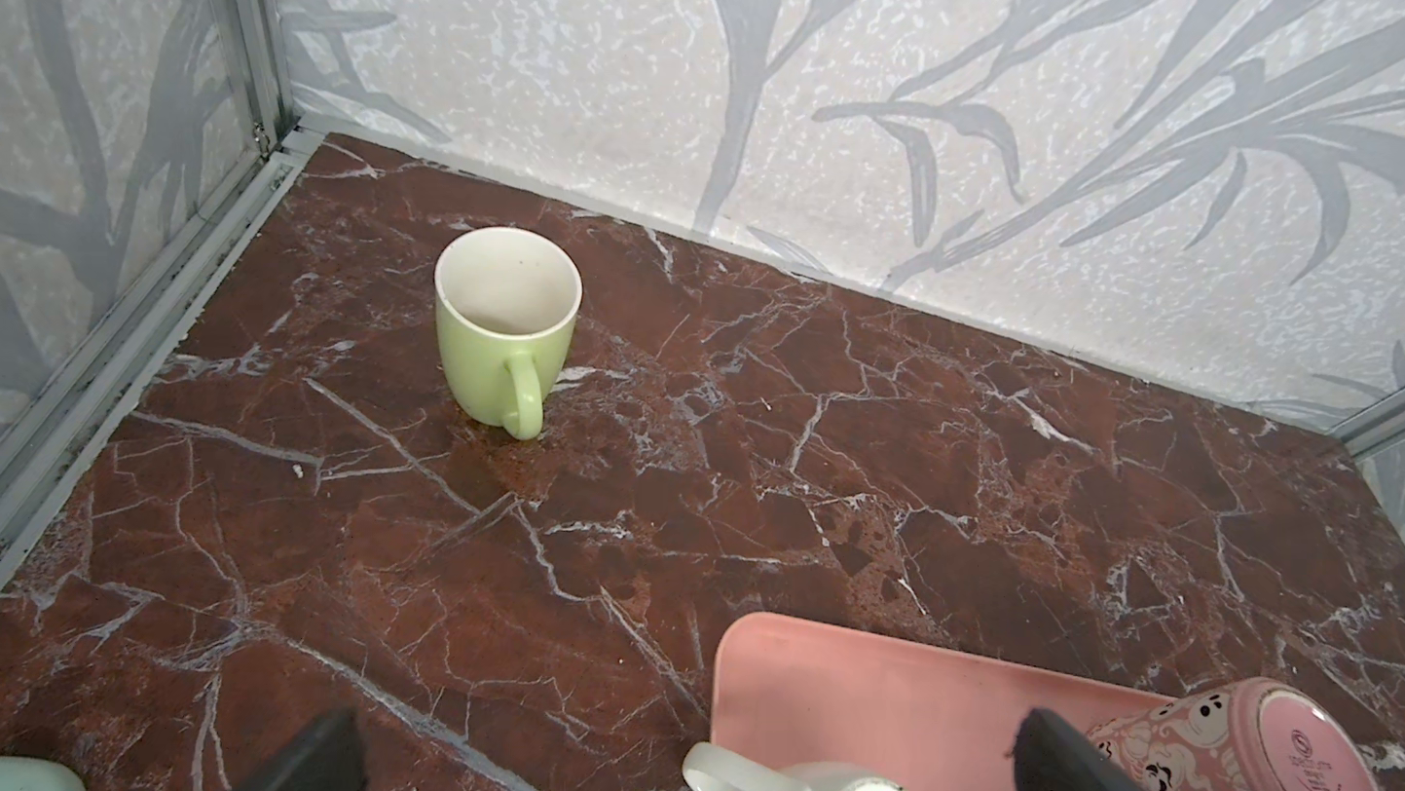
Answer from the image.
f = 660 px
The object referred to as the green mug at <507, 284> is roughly 11.2 centimeters long.
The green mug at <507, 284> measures 7.4 centimeters across.
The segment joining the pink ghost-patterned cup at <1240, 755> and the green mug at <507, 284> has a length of 47.5 centimeters.
